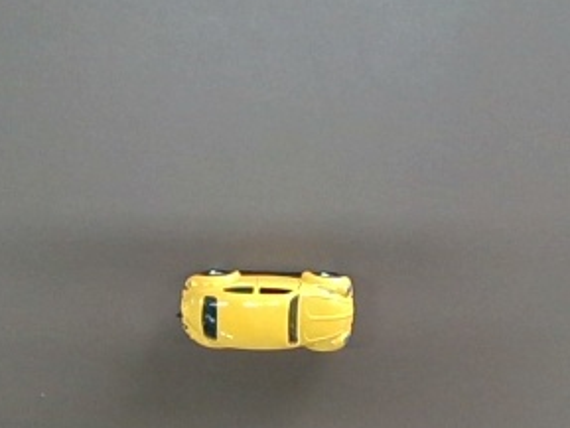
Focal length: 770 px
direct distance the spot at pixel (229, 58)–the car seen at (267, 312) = 15.5 centimetres.
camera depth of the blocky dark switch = Not visible.
